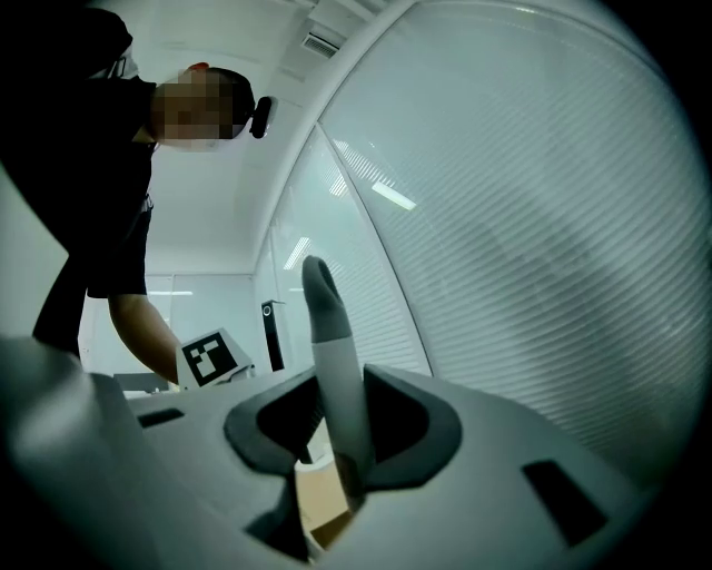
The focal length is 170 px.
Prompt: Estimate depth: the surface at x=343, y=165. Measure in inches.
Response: 27.5 in

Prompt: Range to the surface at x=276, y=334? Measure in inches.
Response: 27.4 in

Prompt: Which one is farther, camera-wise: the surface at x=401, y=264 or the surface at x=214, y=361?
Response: the surface at x=401, y=264

